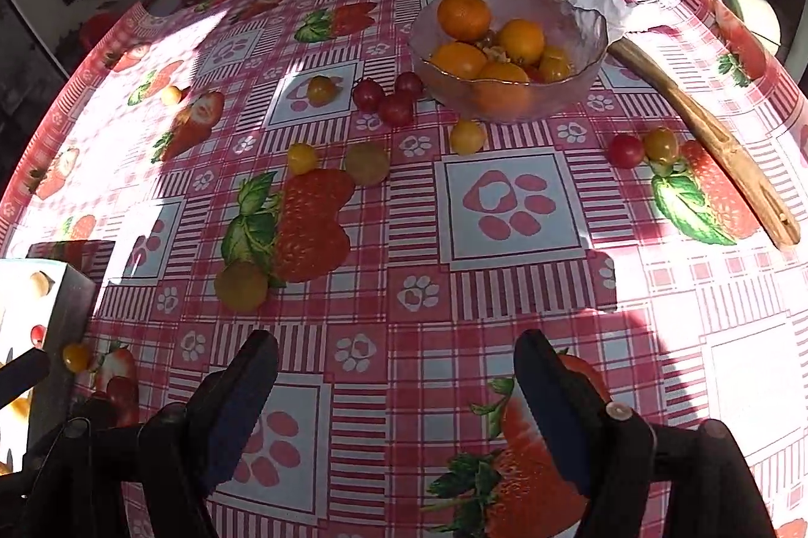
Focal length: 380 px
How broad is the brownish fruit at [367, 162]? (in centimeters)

2.6 cm

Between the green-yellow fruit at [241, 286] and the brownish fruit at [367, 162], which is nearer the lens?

the green-yellow fruit

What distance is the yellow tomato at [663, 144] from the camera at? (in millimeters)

167 mm

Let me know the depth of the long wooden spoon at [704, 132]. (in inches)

6.8 in

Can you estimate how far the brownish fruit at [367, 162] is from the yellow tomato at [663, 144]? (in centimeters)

17.0 cm

